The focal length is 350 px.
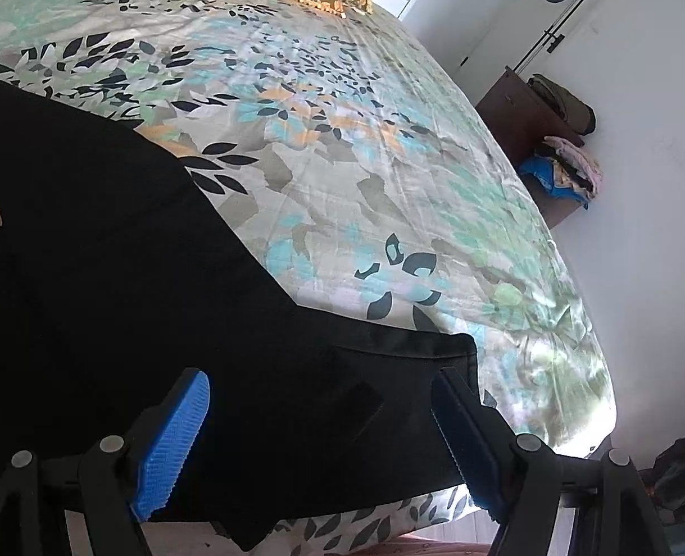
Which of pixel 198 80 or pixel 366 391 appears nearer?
pixel 366 391

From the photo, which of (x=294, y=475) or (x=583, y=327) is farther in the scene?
(x=583, y=327)

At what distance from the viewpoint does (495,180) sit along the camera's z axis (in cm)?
57.1

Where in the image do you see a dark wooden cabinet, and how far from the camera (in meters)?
(531, 131), 1.507 meters

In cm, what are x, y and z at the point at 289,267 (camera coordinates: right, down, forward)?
(-4.0, -0.8, 26.0)

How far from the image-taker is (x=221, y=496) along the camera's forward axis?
148mm

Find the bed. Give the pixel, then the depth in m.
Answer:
[368,187], 0.372 m

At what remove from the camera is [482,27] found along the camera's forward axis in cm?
221.1

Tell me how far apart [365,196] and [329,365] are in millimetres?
202

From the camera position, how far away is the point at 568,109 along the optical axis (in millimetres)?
1412

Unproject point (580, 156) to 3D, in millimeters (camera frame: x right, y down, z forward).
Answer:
(1207, -606, 1357)

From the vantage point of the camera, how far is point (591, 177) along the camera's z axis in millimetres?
1346

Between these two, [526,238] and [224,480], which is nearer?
[224,480]

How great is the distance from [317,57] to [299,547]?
0.664m

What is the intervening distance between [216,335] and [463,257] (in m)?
0.294

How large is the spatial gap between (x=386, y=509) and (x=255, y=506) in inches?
3.51

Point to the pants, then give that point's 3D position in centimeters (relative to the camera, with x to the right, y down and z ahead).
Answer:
(59, 260), at (-18.0, -1.2, 16.7)

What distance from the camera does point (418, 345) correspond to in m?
0.264

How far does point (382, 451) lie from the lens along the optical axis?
7.94 inches

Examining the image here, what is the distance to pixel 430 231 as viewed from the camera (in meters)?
0.379
